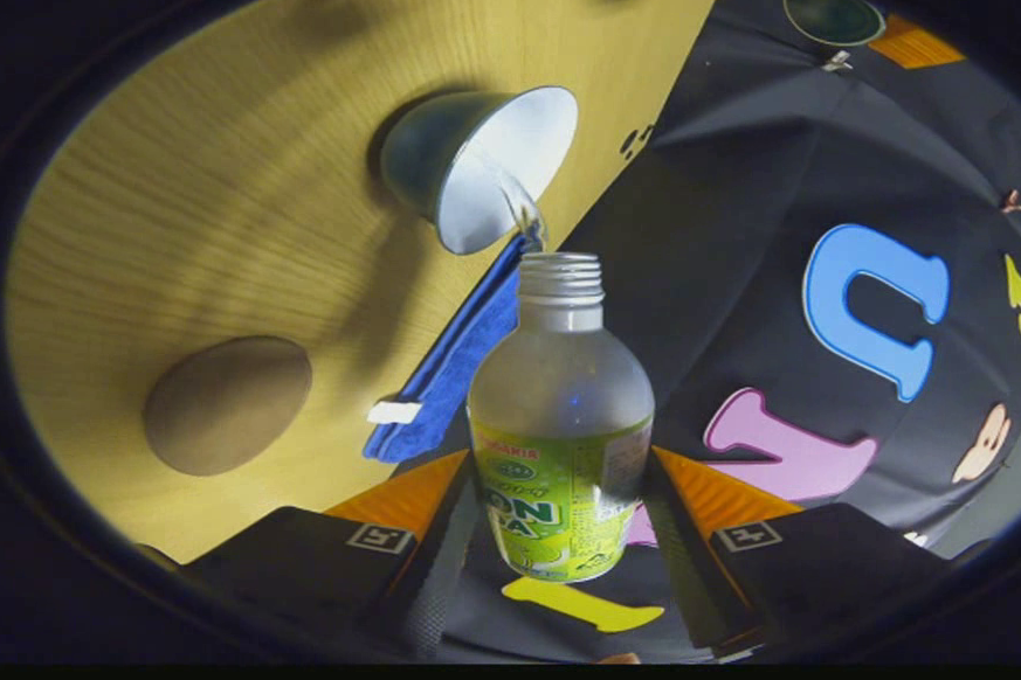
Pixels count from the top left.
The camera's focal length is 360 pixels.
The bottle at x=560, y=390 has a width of 6cm.
